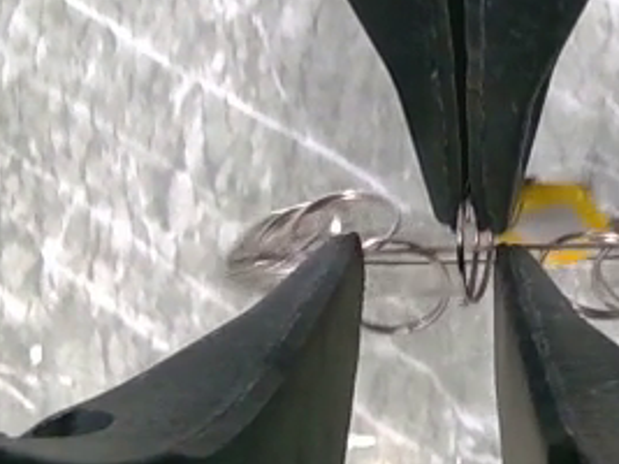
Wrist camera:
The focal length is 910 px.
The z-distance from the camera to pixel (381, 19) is 4.5 in.
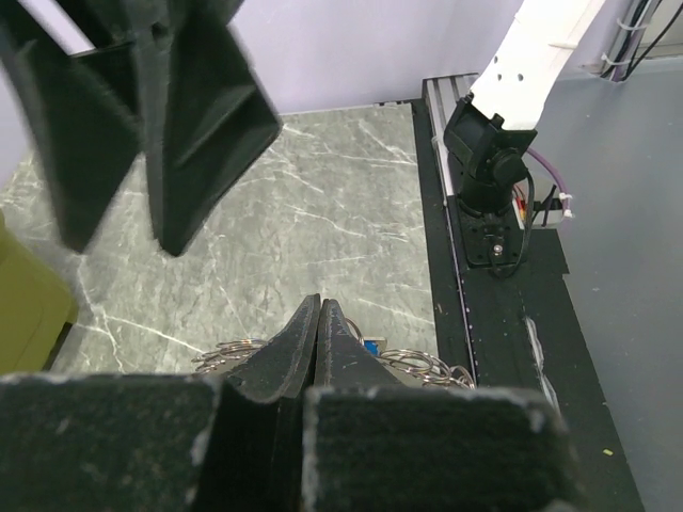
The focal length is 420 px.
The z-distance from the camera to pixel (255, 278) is 21.1 in.
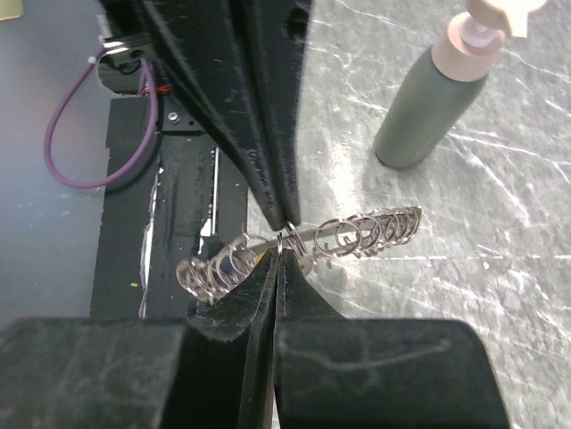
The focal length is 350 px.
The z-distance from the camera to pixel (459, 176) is 15.7 in.
